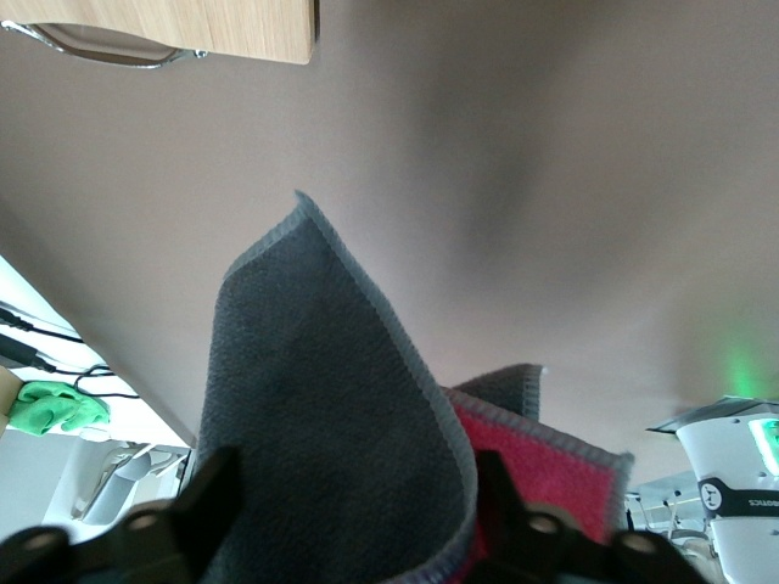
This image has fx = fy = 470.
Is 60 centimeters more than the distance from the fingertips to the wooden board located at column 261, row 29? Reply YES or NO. YES
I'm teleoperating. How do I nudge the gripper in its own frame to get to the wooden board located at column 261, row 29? left 5.8 centimeters / up 18.9 centimeters / forward 10.8 centimeters
